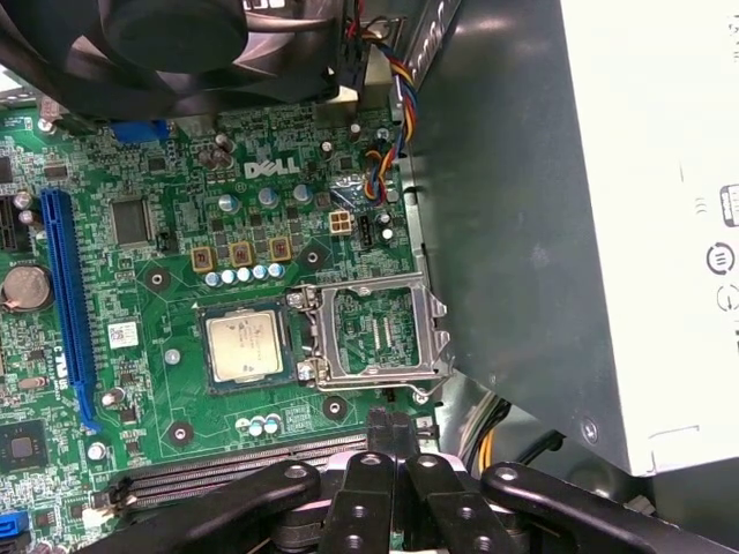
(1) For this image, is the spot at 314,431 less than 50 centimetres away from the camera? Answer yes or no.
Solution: yes
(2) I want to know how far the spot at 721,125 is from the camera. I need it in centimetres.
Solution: 9.4 centimetres
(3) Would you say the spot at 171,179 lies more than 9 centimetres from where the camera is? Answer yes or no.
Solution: yes
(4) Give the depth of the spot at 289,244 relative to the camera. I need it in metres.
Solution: 0.224 metres
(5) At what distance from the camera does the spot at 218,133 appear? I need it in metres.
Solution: 0.217 metres
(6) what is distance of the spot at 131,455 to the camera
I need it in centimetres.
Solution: 21.8 centimetres
